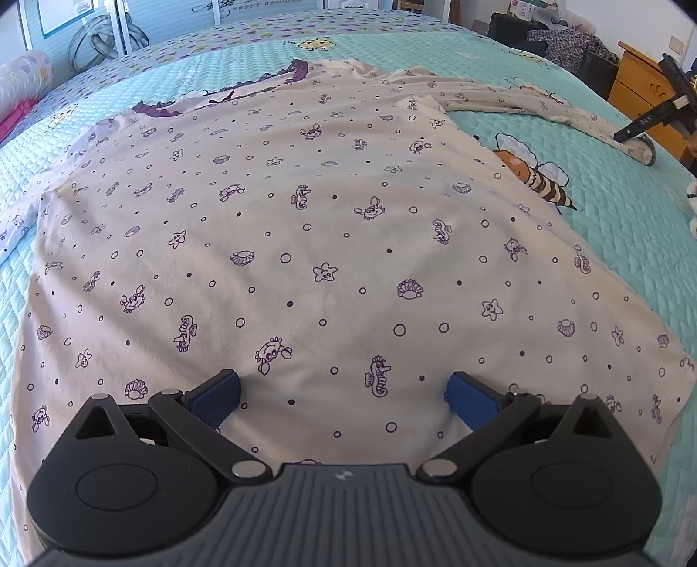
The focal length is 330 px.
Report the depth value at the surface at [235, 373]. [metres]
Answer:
Its depth is about 0.125 m.
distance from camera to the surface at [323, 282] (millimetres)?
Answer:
160 mm, roughly.
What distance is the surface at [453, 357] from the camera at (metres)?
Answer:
0.136 m from the camera.
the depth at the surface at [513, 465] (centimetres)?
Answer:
The surface at [513, 465] sits about 5.6 cm away.
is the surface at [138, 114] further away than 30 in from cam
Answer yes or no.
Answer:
no
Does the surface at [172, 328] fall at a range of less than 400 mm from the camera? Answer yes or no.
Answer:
yes
